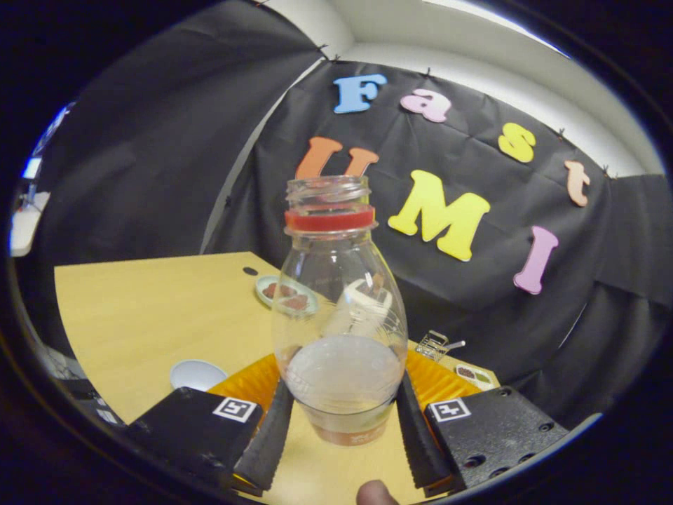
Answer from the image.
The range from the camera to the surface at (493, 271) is 0.706 m.
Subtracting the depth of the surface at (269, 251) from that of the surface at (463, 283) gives -0.230 m.
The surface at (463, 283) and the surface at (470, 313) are 0.139 m apart.
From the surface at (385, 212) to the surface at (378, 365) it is 0.814 m.
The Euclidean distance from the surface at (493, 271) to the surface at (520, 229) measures 0.235 m.
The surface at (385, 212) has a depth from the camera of 0.844 m.
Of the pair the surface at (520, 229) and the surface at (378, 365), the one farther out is the surface at (520, 229).
